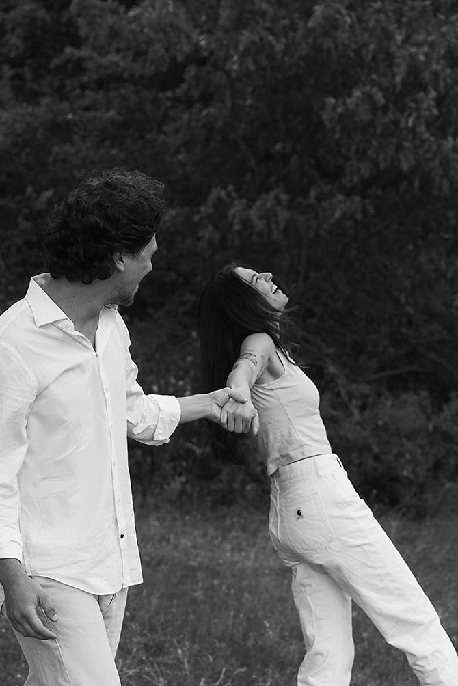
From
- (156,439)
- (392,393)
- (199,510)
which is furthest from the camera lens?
(392,393)

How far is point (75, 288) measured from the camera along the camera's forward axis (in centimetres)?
321

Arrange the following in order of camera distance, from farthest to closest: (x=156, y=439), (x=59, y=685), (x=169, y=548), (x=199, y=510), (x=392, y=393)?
(x=392, y=393) > (x=199, y=510) > (x=169, y=548) > (x=156, y=439) > (x=59, y=685)

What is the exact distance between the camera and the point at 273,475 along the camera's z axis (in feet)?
14.4

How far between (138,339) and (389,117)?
3.23m

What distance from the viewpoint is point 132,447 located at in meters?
10.4

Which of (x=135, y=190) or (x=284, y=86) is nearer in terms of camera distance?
(x=135, y=190)

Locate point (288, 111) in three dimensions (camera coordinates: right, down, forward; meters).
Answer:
(0.54, -2.12, 10.56)

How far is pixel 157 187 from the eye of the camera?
3259 mm

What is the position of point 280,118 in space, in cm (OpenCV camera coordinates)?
(47, -206, 1061)

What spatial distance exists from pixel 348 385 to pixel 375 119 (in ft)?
8.87

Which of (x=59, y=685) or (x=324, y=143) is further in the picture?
(x=324, y=143)

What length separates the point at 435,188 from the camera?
10.2 metres

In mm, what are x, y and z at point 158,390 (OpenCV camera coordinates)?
(-629, 426, 10472)

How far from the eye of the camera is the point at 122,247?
10.3 feet

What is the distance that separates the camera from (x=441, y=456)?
11.2 m

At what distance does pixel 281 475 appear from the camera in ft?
14.2

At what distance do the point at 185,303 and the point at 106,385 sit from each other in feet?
27.9

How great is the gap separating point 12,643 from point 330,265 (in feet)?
19.6

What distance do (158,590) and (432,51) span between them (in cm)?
515

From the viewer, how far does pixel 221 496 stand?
10.6 m

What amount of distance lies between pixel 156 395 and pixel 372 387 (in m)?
8.10

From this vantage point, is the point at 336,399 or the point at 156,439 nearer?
the point at 156,439
